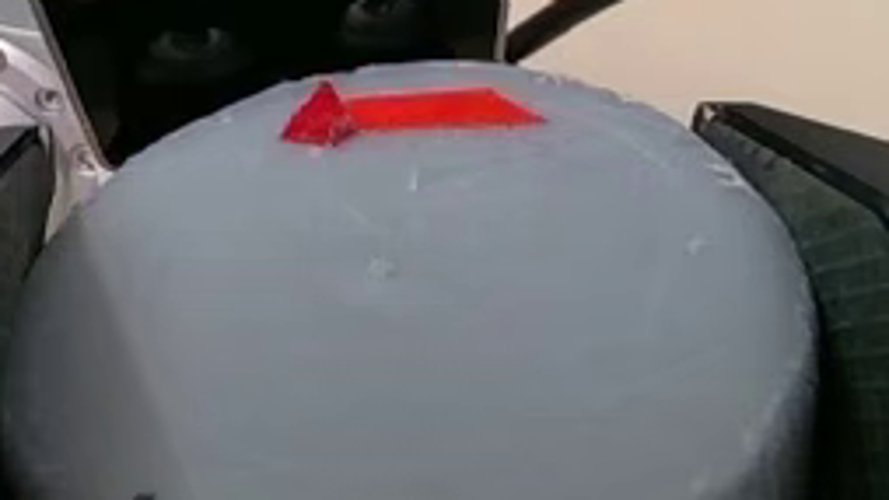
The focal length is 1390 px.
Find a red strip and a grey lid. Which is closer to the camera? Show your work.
Red strip: pixel (327, 120), depth ≈ 9.4 cm
Grey lid: pixel (411, 435), depth ≈ 7.1 cm
Compare the depths: 7.1 < 9.4
Answer: grey lid
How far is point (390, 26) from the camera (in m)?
0.130
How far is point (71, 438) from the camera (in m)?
0.075
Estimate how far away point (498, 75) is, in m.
0.097
